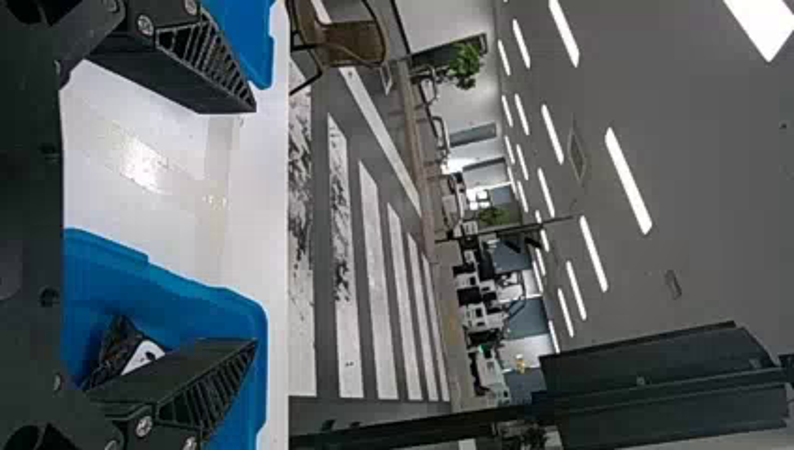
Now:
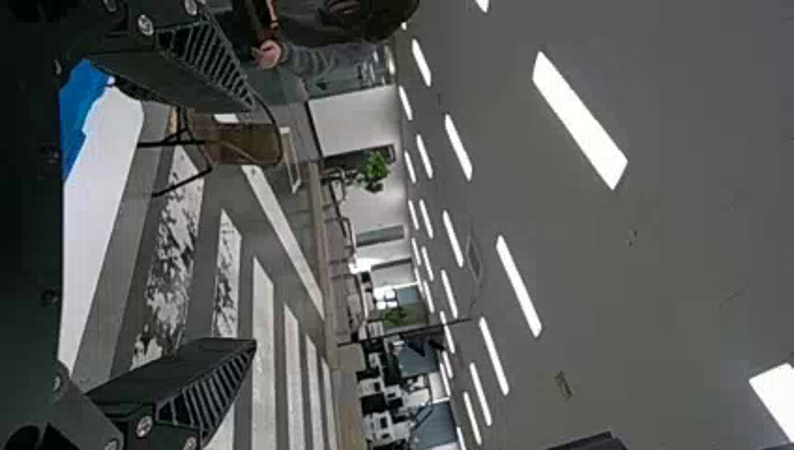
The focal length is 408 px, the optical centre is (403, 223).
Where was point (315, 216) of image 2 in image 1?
[408, 117]
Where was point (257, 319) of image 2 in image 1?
[366, 217]
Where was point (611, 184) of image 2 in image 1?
[768, 55]
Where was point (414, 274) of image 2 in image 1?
[507, 174]
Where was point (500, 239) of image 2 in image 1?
[610, 132]
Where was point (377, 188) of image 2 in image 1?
[469, 84]
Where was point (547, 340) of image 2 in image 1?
[658, 237]
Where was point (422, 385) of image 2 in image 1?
[515, 281]
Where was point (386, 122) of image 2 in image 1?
[478, 8]
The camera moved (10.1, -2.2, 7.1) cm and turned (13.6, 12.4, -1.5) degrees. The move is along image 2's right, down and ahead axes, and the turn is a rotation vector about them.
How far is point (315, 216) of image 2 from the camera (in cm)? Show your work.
Same point in image 1: (408, 117)
Lens distortion: small
Without the rotation = (408, 117) rotated by (-13.6, -12.4, 1.5) degrees = (321, 214)
Disparity in x = 321 - 315 = 6 px, too small to triangulate
Estimated depth ~ 810.1 cm
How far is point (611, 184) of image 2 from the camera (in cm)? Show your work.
Same point in image 1: (768, 55)
Lens distortion: small
Without the rotation = (768, 55) rotated by (-13.6, -12.4, 1.5) degrees = (621, 182)
Disparity in x = 621 - 611 = 10 px
Pixels from centre = 621 - 403 = 218 px
Depth = (focal length * move right - pixels from centre * move ahead) / disparity = (408 * 10.1 - 218 * 7.1) / 10 = (4120.8 - 1547.8) / 10 = 2573 / 10 = 257.3 cm
